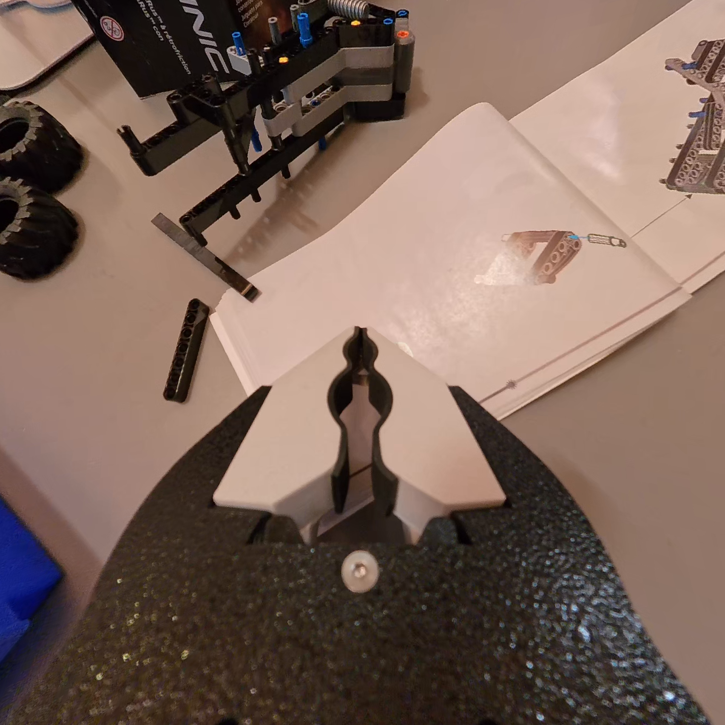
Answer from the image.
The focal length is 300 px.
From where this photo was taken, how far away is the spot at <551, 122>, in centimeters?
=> 17 centimeters.
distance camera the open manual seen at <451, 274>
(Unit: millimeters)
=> 147 millimeters.
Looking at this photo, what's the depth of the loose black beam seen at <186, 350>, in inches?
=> 6 inches.
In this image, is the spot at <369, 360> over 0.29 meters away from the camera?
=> No.
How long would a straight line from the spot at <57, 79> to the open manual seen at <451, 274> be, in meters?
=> 0.35 meters.
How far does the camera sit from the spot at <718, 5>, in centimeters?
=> 18 centimeters.
